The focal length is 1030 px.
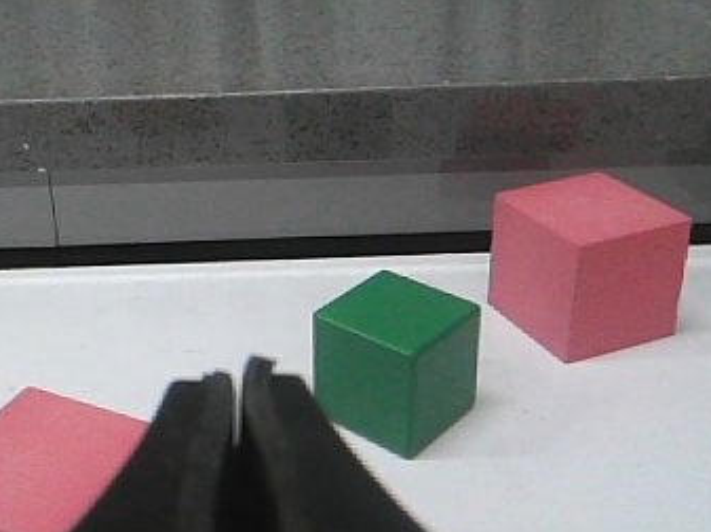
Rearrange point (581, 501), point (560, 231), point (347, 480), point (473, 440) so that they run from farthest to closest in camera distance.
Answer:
point (560, 231)
point (473, 440)
point (581, 501)
point (347, 480)

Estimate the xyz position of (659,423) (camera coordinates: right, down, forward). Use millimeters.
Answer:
(122, 63, 447)

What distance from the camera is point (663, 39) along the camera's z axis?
0.606 metres

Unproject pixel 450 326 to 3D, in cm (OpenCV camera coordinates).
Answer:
(3.7, 2.3, 41.5)

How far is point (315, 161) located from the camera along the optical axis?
0.540 m

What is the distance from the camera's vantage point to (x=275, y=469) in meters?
0.098

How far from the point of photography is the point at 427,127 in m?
0.537

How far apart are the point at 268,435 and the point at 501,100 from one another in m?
0.448

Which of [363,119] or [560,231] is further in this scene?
[363,119]

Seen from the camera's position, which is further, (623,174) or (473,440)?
(623,174)

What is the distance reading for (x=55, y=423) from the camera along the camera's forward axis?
33.1cm

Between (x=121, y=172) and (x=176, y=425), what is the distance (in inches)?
17.41

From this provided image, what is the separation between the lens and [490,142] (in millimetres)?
546

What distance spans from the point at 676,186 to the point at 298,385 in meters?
0.486

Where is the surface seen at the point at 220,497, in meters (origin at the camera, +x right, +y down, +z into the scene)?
(-0.013, 0.022, 0.099)

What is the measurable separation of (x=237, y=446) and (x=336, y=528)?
3.6 cm

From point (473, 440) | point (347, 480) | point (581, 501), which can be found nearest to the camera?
point (347, 480)

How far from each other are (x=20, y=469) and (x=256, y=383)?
21.6 cm

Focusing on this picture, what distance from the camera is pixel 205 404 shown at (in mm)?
116

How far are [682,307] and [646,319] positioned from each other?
4.6 cm

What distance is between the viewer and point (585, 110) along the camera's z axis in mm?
542

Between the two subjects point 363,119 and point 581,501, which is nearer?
point 581,501

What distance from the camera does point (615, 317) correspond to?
0.485 metres
